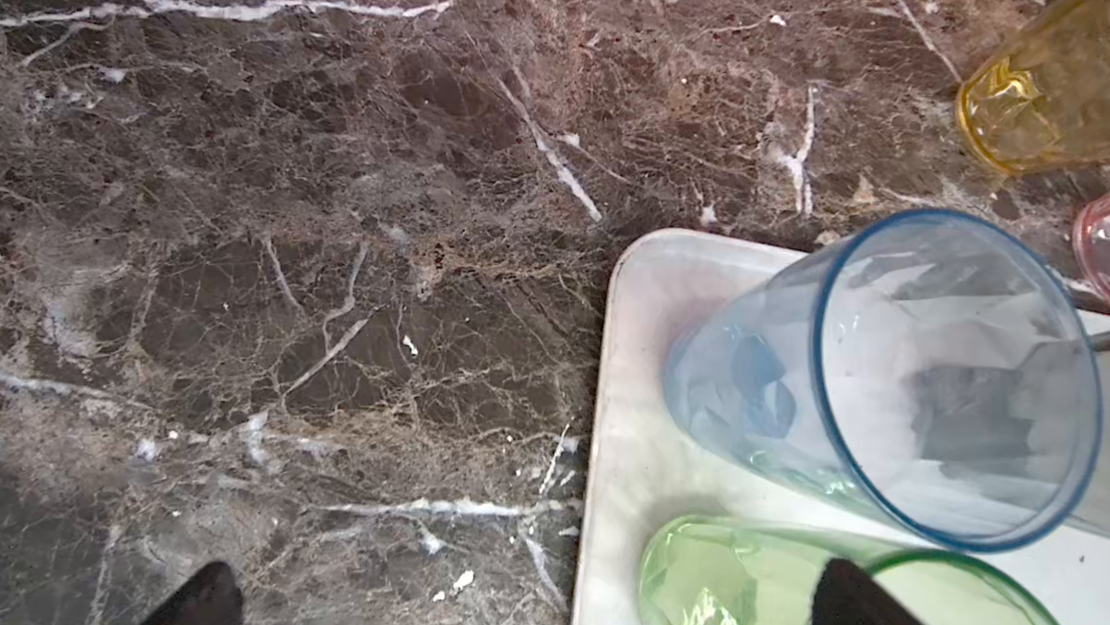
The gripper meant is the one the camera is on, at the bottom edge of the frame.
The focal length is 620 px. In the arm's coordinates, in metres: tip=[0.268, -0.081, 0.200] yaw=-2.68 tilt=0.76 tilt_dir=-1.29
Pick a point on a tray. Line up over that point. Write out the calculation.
Tray: pixel (611, 471)
Spot straight below the gripper: (453, 488)
Gap right in the image ≈ 0.070 m
Gap up in the image ≈ 0.006 m
Image right, in the arm's axes = (cos(yaw), sin(yaw)) = (cos(-2.68), sin(-2.68)) = (-0.895, -0.445)
Image up, in the arm's axes = (-sin(yaw), cos(yaw)) = (0.445, -0.895)
Move = gap right * image right + gap up * image up = 0.070 * (-0.895, -0.445) + 0.006 * (0.445, -0.895) = (-0.060, -0.037) m
Goal = tip + move = (0.268, -0.081) + (-0.060, -0.037) = (0.208, -0.118) m
Length of the move = sqrt((-0.060)^2 + (-0.037)^2) = 0.070 m
Lined up already (within 0.02 m)? 0.070 >= 0.02, so no
